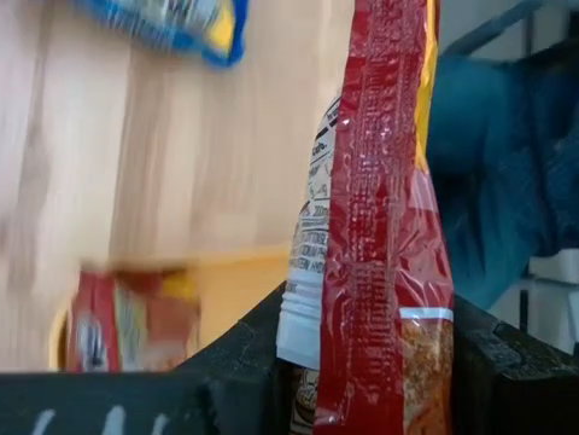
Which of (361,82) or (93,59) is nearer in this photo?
(361,82)

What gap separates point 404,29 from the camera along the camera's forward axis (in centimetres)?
7.6

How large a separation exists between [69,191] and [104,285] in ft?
0.331

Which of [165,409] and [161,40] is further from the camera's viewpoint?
[161,40]

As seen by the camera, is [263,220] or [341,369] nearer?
[341,369]

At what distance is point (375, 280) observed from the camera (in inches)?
2.43

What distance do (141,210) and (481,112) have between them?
605mm

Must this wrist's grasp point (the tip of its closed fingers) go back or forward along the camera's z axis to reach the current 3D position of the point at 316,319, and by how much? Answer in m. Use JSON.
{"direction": "back", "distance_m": 0.043}

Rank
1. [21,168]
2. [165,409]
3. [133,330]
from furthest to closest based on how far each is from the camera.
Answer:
1. [21,168]
2. [133,330]
3. [165,409]

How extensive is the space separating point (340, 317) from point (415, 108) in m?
0.039

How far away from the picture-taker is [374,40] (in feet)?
0.253

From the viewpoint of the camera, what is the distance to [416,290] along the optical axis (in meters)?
0.061

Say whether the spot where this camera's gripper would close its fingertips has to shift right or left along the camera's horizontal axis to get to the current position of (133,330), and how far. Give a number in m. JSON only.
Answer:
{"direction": "left", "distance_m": 0.078}

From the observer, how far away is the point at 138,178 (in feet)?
0.834

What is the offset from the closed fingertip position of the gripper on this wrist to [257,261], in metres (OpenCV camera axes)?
(-0.041, 0.011, 0.174)

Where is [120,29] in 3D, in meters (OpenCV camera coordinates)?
(-0.105, -0.117, 0.252)

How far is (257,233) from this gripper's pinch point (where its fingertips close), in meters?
0.188

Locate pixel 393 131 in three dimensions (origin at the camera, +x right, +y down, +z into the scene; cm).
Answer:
(1.9, -1.5, 6.8)

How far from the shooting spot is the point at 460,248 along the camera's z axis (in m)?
0.621

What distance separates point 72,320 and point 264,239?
6.11 inches

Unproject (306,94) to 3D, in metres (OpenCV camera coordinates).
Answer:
(0.015, -0.100, 0.319)

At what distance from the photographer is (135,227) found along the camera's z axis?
0.252 m

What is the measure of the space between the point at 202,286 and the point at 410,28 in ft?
0.736

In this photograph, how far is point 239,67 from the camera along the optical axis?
29.2 cm

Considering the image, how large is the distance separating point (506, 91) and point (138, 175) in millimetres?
648

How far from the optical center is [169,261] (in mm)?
260

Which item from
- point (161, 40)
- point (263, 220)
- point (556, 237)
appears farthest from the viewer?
point (556, 237)
